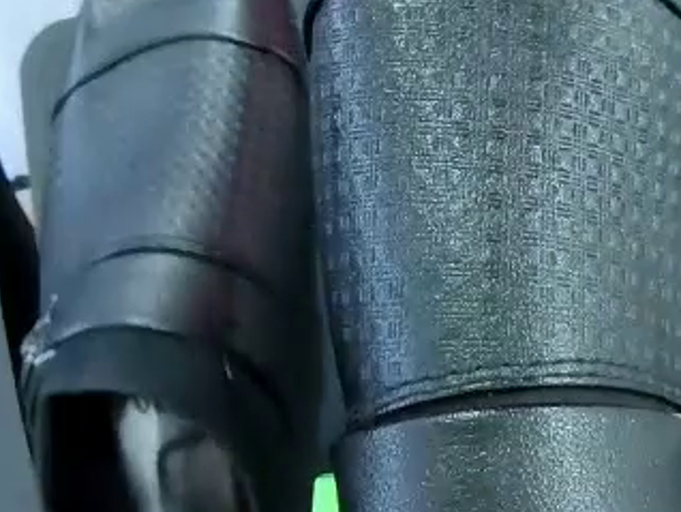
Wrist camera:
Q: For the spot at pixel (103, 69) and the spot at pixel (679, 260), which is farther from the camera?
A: the spot at pixel (103, 69)
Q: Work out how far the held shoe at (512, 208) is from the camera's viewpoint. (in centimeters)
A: 10.9 cm
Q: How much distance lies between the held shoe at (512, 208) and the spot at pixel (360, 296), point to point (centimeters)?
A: 2.6 cm
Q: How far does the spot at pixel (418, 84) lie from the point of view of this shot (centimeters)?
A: 11.5 cm
